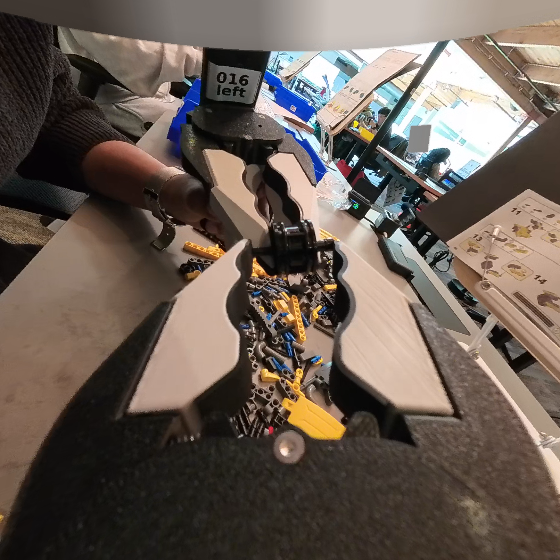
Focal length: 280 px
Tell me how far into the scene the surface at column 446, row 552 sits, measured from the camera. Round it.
4 centimeters
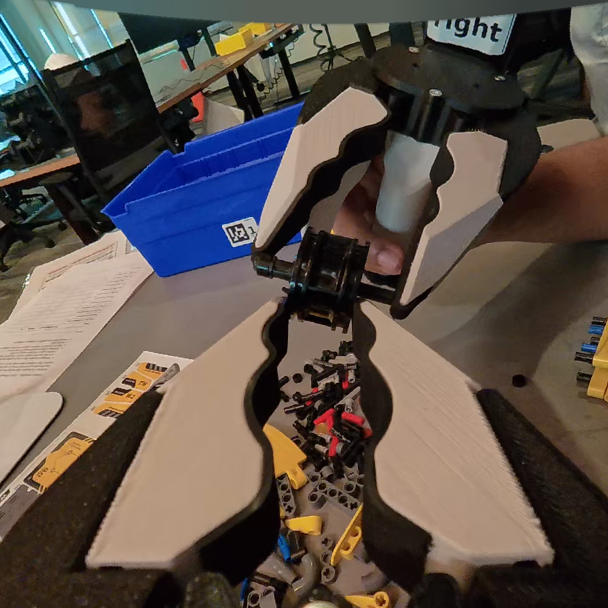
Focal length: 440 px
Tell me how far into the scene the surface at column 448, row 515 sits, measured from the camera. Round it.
7 centimeters
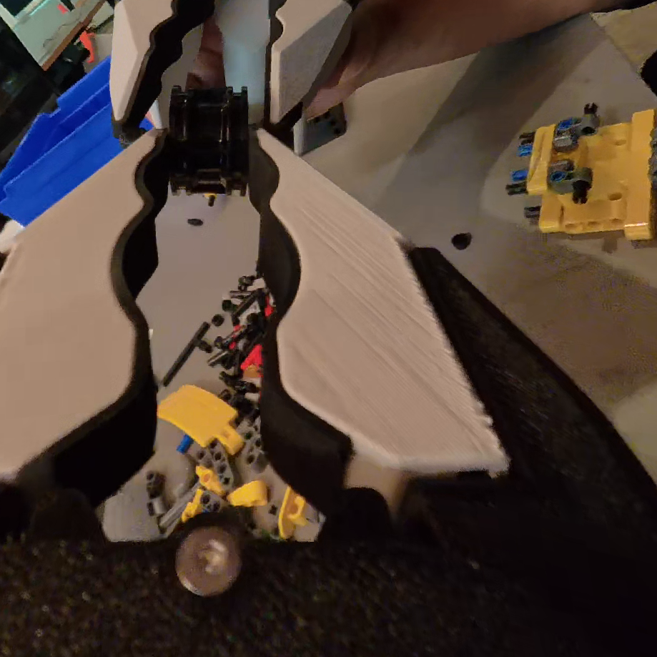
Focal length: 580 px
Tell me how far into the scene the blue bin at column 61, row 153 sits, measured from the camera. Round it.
48 centimeters
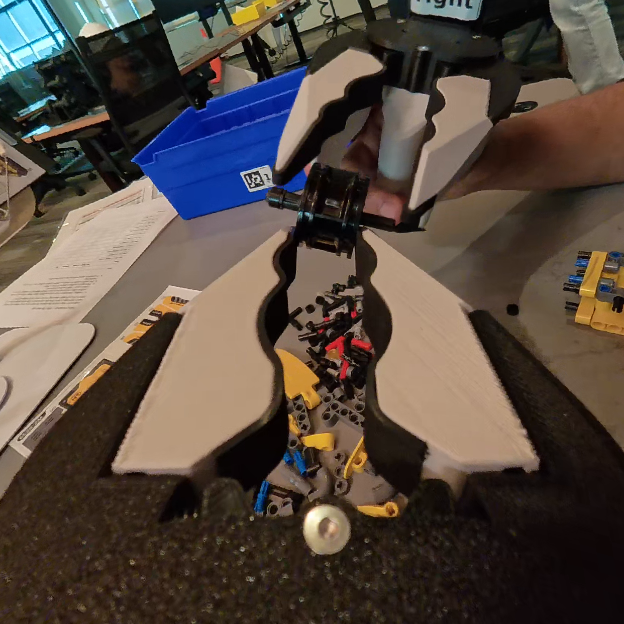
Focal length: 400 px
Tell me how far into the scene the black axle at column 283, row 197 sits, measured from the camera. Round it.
14 centimeters
